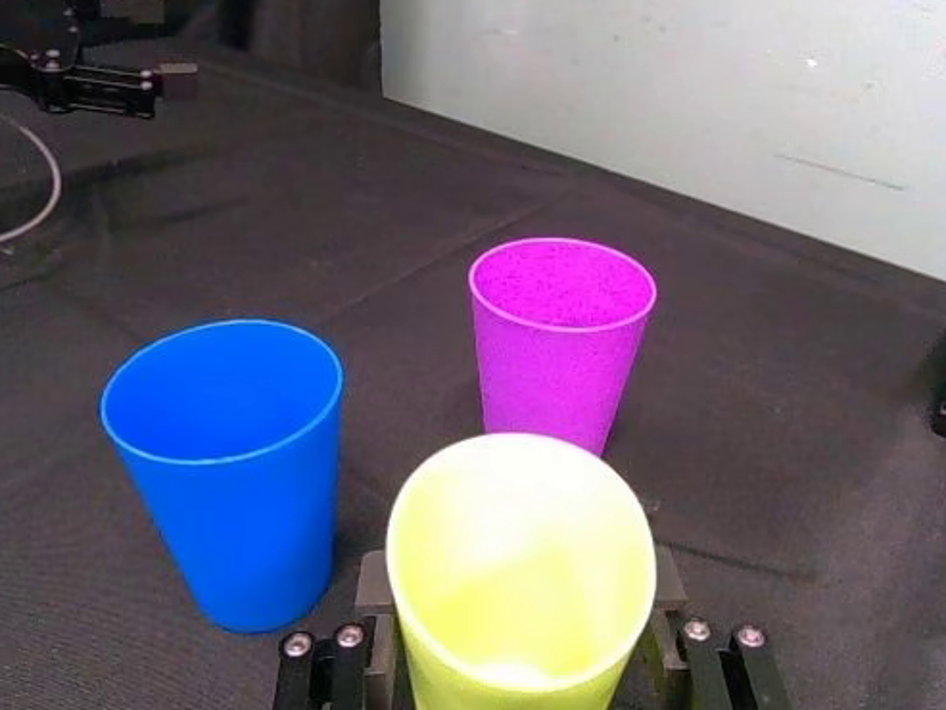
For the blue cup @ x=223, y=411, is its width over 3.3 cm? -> Yes.
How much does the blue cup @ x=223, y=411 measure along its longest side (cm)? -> Approximately 9.0 cm.
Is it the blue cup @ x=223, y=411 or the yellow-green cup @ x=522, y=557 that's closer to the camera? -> The yellow-green cup.
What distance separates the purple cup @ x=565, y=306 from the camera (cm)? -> Approximately 30.0 cm.
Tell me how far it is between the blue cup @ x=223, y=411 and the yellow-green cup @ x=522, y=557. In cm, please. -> Approximately 11.6 cm.
